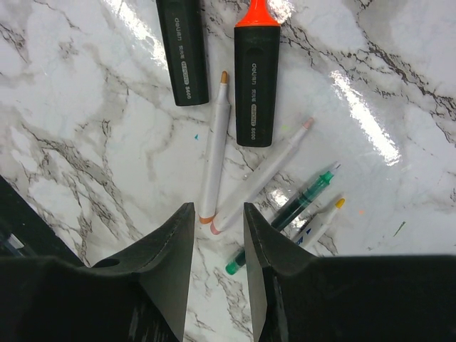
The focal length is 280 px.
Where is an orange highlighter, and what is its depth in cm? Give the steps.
Position in the image: (257, 32)
Endpoints: (235, 73), (276, 73)
Size in the image = 276 − 235 = 41 px
Real size ≈ 2.5 cm
Depth = focal length × real size ÷ size in the image = 280 × 2.5 ÷ 41 = 17.1 cm
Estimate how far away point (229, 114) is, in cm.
19.2
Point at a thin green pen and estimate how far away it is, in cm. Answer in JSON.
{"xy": [298, 204], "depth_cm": 19.8}
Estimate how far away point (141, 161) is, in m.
0.222
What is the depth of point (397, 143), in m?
0.179
